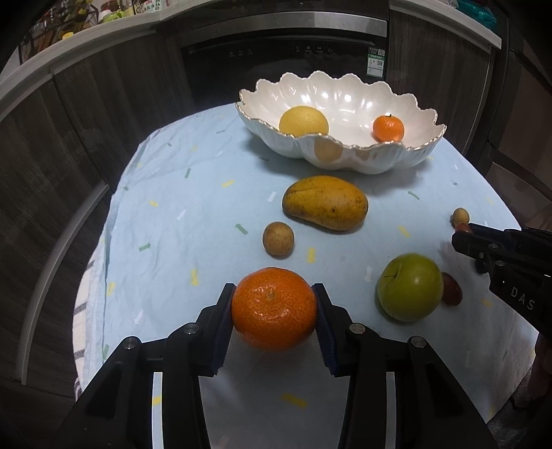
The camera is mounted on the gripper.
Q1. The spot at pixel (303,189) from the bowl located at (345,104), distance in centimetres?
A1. 25.8 cm.

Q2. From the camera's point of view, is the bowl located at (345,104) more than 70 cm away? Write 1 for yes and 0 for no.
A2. 0

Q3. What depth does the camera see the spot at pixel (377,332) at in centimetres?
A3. 12.7 cm.

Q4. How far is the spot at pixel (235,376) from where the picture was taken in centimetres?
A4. 11.8 cm.

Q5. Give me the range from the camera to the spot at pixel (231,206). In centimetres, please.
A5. 21.0 cm.

